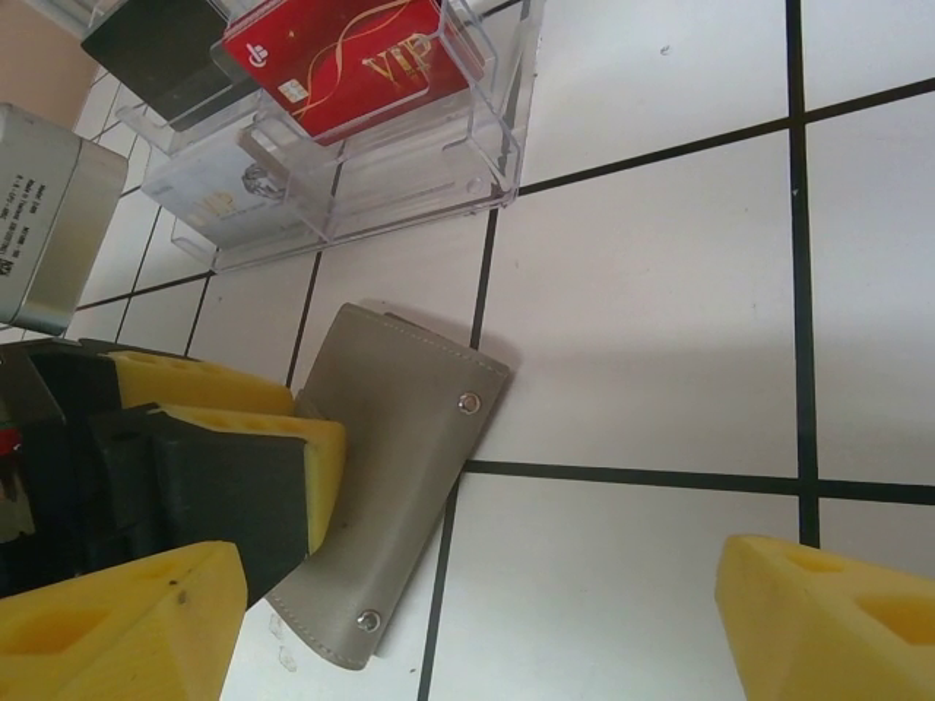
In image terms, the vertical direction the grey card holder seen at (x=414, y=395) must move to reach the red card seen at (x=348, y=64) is up.
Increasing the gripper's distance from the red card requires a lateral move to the right.
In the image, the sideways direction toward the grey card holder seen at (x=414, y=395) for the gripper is left.
